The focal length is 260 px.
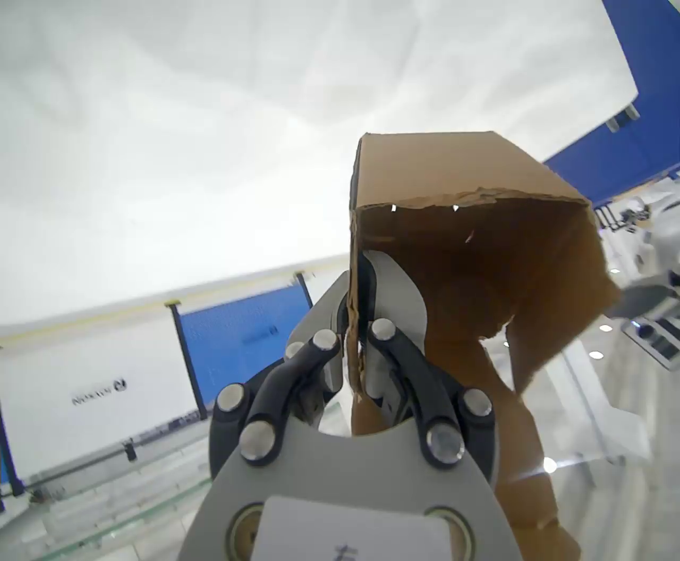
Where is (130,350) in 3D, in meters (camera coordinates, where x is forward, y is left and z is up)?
(2.351, 2.221, -0.806)

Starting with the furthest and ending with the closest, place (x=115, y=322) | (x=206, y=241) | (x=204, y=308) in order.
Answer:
1. (x=204, y=308)
2. (x=115, y=322)
3. (x=206, y=241)

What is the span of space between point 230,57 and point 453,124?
259 millimetres

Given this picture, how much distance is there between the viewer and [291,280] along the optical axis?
3.733 metres

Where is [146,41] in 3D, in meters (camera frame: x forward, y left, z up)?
(0.116, 0.108, 0.118)

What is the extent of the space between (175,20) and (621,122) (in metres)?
1.420

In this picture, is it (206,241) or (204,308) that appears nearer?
(206,241)

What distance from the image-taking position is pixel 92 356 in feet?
7.055

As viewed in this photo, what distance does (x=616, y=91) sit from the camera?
14.25 inches

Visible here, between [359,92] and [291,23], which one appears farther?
[359,92]

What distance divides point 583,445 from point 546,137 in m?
5.471

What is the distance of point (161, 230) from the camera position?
0.905ft

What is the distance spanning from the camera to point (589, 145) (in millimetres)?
1005

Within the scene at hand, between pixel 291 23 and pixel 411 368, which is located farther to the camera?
pixel 291 23

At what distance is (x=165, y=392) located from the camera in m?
2.385

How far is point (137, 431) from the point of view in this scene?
2143 mm

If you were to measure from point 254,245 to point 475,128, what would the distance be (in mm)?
365

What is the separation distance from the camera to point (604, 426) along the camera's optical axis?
361.7 centimetres

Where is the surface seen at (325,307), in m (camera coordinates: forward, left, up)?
(0.103, 0.011, -0.016)

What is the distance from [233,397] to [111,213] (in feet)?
0.847

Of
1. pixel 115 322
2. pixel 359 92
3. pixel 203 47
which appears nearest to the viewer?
pixel 203 47

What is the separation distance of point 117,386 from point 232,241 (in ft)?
9.716

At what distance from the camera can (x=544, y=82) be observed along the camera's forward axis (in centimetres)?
28.6
